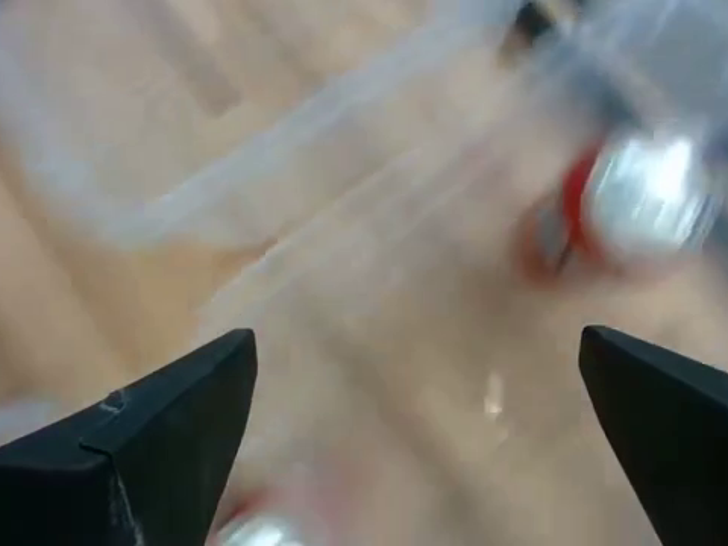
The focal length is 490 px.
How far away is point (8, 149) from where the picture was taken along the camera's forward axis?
365mm

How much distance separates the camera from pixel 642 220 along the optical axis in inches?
7.90

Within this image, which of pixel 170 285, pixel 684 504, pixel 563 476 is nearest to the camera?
pixel 684 504

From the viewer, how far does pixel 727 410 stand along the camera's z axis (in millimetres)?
69

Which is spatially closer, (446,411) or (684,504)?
(684,504)

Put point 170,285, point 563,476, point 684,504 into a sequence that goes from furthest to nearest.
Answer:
1. point 170,285
2. point 563,476
3. point 684,504

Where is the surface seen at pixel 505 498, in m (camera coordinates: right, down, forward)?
(0.089, 0.142, 0.305)

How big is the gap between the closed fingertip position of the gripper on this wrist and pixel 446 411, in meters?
0.221

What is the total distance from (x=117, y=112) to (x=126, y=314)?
146mm

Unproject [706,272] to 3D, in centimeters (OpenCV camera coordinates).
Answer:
(22.5, 0.0, 31.2)

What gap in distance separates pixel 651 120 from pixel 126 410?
1.196 feet

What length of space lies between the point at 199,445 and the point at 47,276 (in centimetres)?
33.1

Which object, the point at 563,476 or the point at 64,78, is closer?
the point at 563,476

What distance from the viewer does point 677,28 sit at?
1.098ft

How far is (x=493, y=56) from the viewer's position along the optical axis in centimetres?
34.2

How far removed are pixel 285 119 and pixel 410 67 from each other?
95 millimetres

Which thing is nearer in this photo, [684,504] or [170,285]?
[684,504]

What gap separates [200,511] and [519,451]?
10.53 inches

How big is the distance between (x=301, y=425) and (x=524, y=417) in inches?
5.64

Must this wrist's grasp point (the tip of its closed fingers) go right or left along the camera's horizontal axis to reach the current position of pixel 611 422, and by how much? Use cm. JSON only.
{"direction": "right", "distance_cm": 3.6}

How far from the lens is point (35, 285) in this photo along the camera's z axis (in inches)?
13.75

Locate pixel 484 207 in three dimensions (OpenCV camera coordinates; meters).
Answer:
(0.081, -0.044, 0.329)

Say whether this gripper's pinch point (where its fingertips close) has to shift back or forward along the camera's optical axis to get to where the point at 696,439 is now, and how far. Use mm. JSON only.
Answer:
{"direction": "back", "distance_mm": 33}

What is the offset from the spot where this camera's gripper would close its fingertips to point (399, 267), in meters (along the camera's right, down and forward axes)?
(0.008, -0.022, 0.221)

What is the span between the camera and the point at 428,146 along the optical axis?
0.338 meters

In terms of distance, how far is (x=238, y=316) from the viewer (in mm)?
334

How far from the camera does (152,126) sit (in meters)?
0.358
